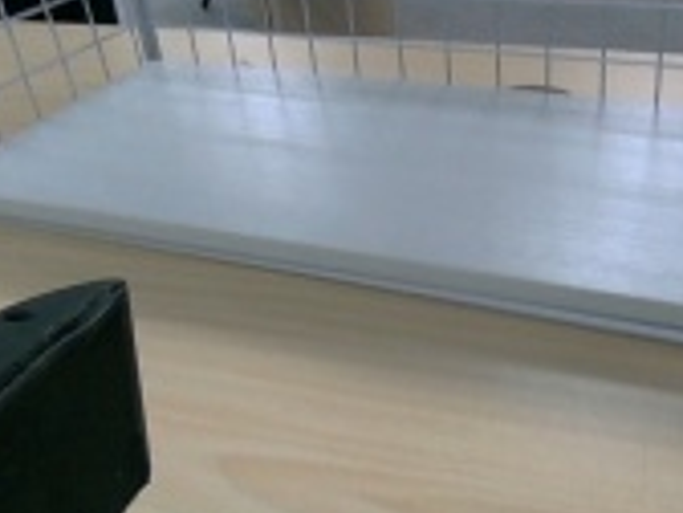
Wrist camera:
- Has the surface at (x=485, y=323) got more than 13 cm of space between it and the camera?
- yes
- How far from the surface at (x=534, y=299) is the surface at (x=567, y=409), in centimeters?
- ~4.6 cm
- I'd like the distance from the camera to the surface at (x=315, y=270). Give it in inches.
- ~12.9 in
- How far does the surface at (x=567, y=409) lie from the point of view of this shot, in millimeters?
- ~253 mm
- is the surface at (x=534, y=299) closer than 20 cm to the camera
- no
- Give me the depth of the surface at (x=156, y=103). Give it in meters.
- ~0.480 m
